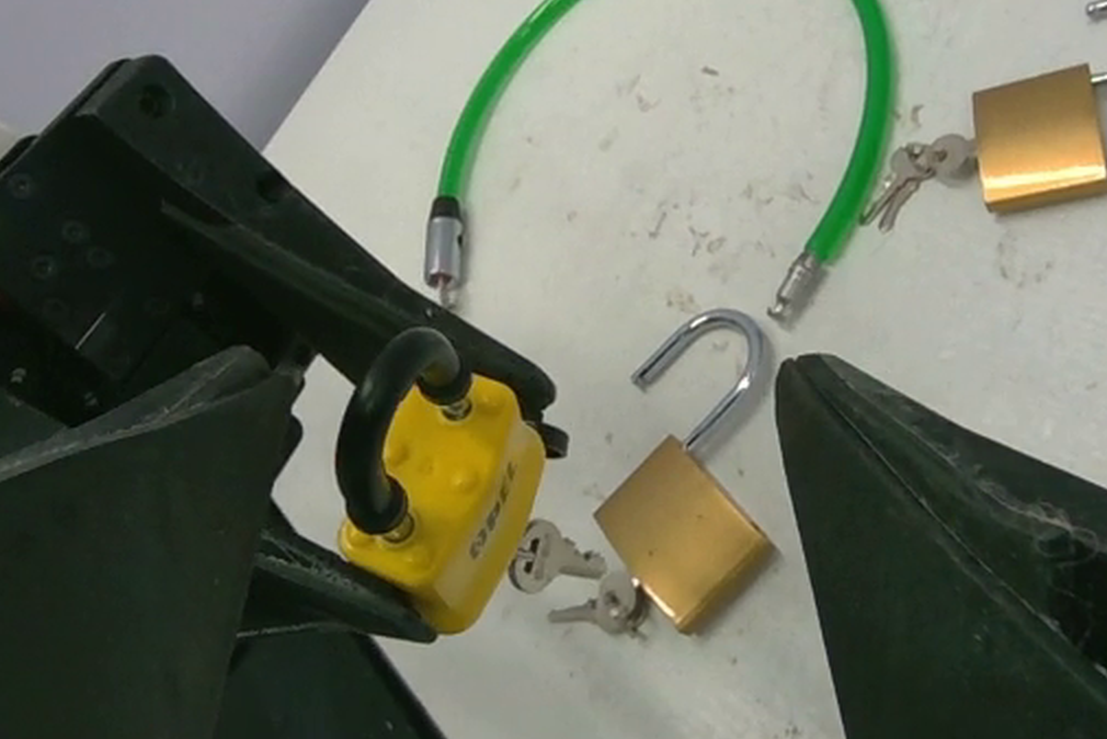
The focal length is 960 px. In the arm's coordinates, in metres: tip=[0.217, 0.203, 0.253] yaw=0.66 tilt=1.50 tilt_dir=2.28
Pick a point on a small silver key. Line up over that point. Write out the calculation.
Small silver key: pixel (612, 610)
Where the gripper would land: (983, 650)
Error right in the picture ≈ -0.141 m
Error up in the picture ≈ 0.034 m
Picture right, in the arm's axes = (cos(yaw), sin(yaw)) = (cos(0.66), sin(0.66)) = (0.790, 0.613)
Picture up, in the arm's axes = (-sin(yaw), cos(yaw)) = (-0.613, 0.790)
Move = error right × picture right + error up × picture up = -0.141 × (0.790, 0.613) + 0.034 × (-0.613, 0.790) = (-0.132, -0.060) m
Goal = tip + move = (0.217, 0.203) + (-0.132, -0.060) = (0.085, 0.143) m
Distance to move = √((-0.132)² + (-0.060)²) = 0.145 m
Lined up before the move (within 0.02 m)? 0.145 ≥ 0.02, so no
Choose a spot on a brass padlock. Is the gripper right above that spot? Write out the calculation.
Brass padlock: pixel (691, 544)
Where the gripper would land: (983, 650)
Error right in the picture ≈ -0.098 m
Error up in the picture ≈ 0.050 m
Picture right, in the arm's axes = (cos(yaw), sin(yaw)) = (cos(0.66), sin(0.66)) = (0.790, 0.613)
Picture up, in the arm's axes = (-sin(yaw), cos(yaw)) = (-0.613, 0.790)
Move = error right × picture right + error up × picture up = -0.098 × (0.790, 0.613) + 0.050 × (-0.613, 0.790) = (-0.108, -0.021) m
Goal = tip + move = (0.217, 0.203) + (-0.108, -0.021) = (0.109, 0.182) m
Distance to move = √((-0.108)² + (-0.021)²) = 0.110 m
Lined up (within 0.02 m)? 0.110 ≥ 0.02, so no
